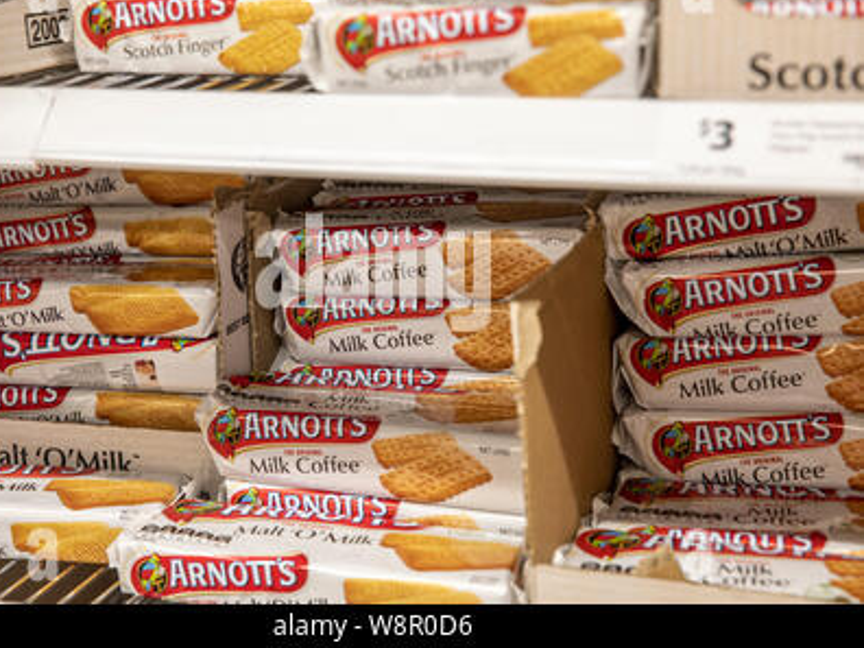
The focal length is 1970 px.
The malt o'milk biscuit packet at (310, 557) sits 988 millimeters from the camera.
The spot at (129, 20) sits 986 millimeters from the camera.
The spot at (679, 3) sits 839 millimeters from the camera.
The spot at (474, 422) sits 1034 millimeters from the camera.
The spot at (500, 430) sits 1029 millimeters from the camera.
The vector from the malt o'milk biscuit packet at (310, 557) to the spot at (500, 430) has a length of 122 millimeters.
